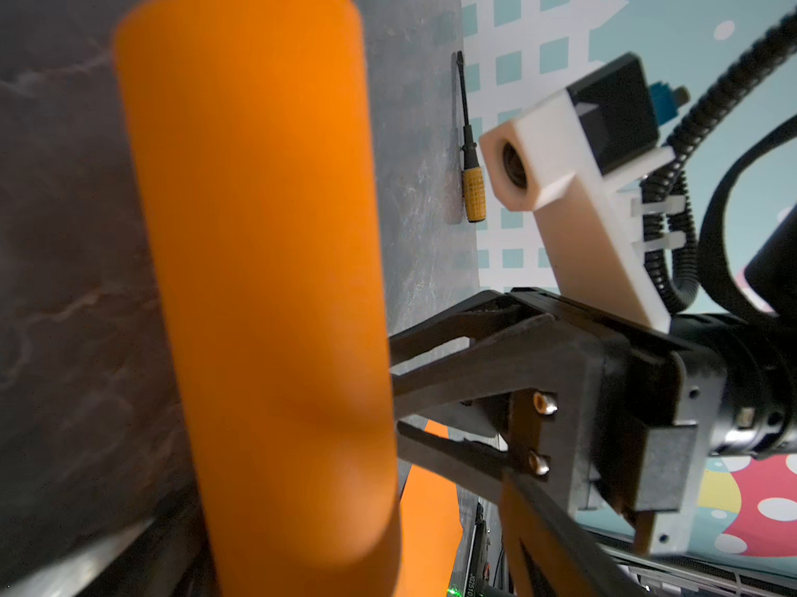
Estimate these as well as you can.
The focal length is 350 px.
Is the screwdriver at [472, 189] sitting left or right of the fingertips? Right.
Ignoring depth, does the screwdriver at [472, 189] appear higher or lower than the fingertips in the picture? Higher.
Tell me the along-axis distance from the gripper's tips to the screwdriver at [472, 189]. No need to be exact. 33 centimeters.
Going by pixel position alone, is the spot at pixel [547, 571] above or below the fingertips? Below.
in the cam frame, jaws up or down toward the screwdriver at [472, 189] Up.
